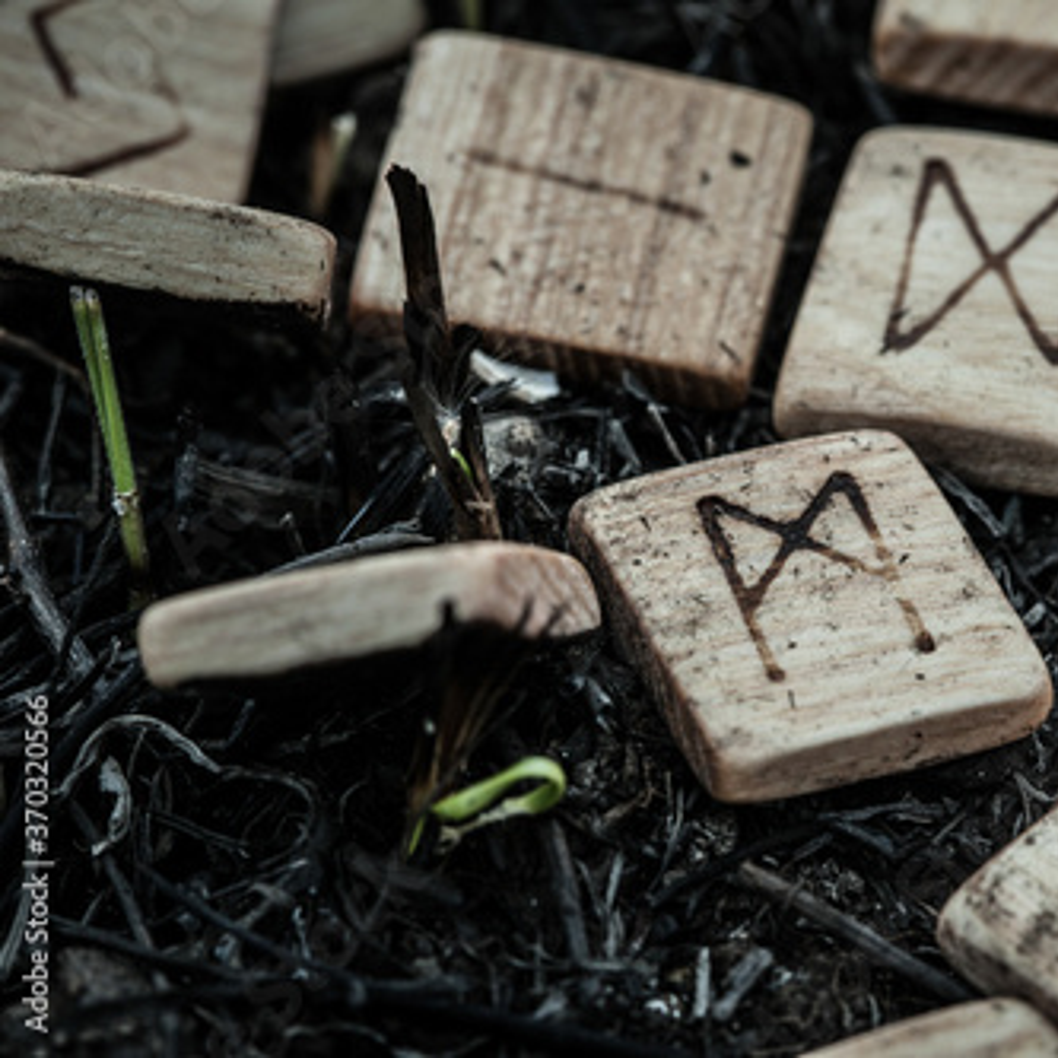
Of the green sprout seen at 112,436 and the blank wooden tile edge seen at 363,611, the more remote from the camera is the green sprout.
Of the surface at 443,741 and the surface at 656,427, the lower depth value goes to the surface at 443,741.
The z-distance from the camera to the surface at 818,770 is 173 millimetres.
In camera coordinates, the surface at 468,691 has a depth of 165 millimetres.
